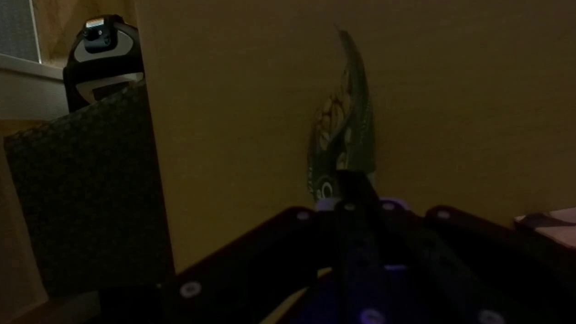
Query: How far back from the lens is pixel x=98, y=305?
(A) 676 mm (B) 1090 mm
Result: B
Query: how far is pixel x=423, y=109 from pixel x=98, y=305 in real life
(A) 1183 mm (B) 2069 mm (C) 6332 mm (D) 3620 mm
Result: A
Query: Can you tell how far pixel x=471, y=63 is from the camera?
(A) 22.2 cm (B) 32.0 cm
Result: B
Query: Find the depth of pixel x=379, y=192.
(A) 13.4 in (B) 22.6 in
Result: A
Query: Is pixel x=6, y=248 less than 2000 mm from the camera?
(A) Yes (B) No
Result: A
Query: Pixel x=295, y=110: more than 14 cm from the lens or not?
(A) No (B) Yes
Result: B
